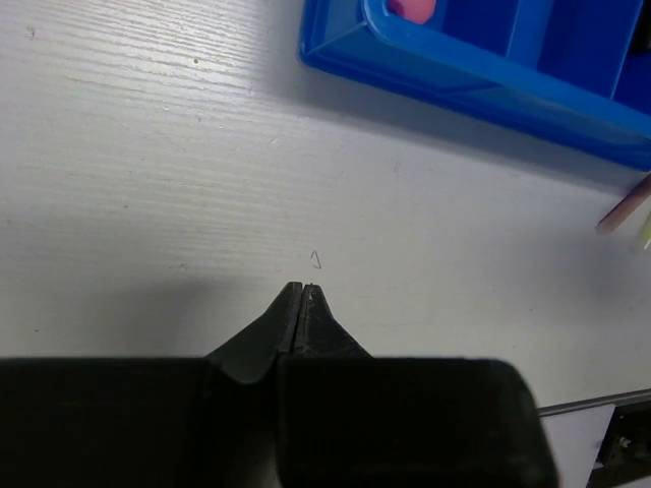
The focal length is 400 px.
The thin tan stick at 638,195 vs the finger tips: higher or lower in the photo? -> In the photo, the thin tan stick at 638,195 appears higher than the finger tips.
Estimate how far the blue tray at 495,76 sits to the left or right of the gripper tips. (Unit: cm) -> Lining my fingers up with the blue tray at 495,76 takes a sideways move of 7.8 centimetres right.
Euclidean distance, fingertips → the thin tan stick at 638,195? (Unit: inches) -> Measured at the fingertips, my distance to the thin tan stick at 638,195 is 13.9 inches.
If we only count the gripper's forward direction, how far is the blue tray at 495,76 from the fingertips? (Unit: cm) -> Along where the gripper points, the separation between its tips and the blue tray at 495,76 is 7.8 centimetres.
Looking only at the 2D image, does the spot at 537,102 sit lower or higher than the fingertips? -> In the 2D image, the spot at 537,102 appears higher than the fingertips.
